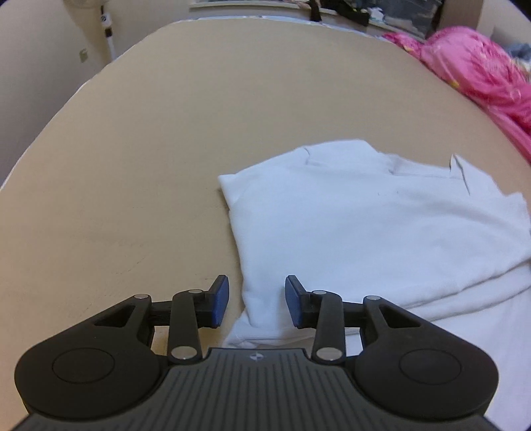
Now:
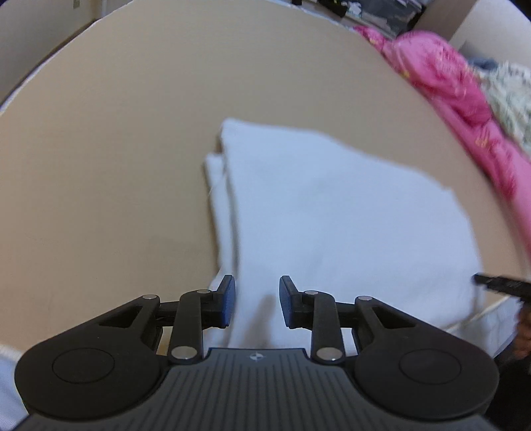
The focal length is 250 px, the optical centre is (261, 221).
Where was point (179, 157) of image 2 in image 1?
hidden
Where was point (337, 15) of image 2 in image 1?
[360, 24]
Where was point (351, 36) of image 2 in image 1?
[385, 47]
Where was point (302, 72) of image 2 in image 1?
[350, 125]
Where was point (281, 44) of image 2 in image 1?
[312, 81]
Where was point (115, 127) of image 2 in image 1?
[81, 307]
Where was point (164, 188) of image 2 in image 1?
hidden
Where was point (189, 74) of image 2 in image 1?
[180, 176]
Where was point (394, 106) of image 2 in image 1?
[465, 141]
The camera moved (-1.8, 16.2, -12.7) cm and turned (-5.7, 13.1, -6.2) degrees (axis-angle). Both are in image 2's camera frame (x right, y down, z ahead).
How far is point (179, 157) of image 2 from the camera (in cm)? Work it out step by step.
Same point in image 1: hidden, so can't triangulate
Depth ≈ 27.0 cm
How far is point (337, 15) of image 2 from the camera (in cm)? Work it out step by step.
Same point in image 1: (360, 24)
Lens distortion: too large to triangulate
Depth ≈ 142.3 cm
